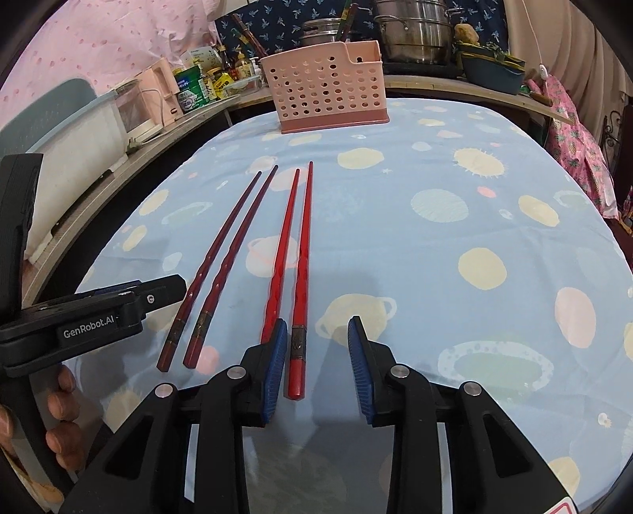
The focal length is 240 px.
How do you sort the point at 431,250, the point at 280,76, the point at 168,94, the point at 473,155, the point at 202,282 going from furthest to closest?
the point at 168,94 → the point at 280,76 → the point at 473,155 → the point at 202,282 → the point at 431,250

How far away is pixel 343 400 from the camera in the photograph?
0.341ft

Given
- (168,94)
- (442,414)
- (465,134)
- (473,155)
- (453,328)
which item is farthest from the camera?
(168,94)

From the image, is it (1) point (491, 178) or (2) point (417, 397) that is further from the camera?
(1) point (491, 178)

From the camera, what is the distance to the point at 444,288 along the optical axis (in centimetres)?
13.1

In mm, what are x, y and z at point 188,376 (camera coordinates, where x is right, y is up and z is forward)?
(-80, -68, 125)

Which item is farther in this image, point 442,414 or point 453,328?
point 453,328

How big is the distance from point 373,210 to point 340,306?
0.293ft

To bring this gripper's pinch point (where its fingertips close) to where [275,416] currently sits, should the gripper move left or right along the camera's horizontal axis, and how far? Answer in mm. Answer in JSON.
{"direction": "left", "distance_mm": 22}

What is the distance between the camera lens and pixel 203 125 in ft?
1.853

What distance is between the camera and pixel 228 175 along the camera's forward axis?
0.298 meters

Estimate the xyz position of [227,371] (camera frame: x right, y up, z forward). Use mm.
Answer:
(-32, -37, 76)

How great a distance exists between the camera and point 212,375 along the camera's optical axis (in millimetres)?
124

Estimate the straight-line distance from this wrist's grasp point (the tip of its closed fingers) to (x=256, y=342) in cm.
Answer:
3.8

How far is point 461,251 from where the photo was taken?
145mm

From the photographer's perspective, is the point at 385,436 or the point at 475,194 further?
the point at 475,194

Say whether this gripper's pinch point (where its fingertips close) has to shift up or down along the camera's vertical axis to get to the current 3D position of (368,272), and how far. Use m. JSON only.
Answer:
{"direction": "up", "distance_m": 0.032}

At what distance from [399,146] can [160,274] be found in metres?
0.295

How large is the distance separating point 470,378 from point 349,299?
8.2 centimetres

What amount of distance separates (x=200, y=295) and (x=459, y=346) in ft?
0.566

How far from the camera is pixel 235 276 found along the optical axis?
17.2 cm

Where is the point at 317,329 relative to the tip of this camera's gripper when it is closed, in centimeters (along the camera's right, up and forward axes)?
(-0.2, 0.1, 0.4)

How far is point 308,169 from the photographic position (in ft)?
0.834

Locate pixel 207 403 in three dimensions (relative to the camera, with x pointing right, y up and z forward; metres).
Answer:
(-0.034, -0.042, 0.060)

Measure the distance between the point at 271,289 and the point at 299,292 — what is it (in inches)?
0.79

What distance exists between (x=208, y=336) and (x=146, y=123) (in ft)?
2.346

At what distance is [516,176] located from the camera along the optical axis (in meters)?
0.186
